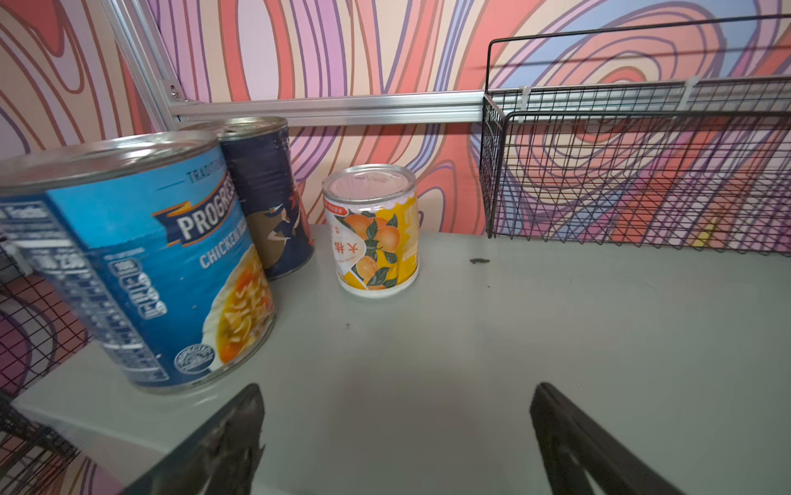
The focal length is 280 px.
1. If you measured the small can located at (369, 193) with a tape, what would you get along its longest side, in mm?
94 millimetres
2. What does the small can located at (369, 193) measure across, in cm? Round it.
6 centimetres
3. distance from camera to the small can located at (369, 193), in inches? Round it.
7 inches
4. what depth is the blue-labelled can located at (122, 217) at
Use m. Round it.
0.11 metres
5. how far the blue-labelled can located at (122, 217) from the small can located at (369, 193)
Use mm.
115 millimetres
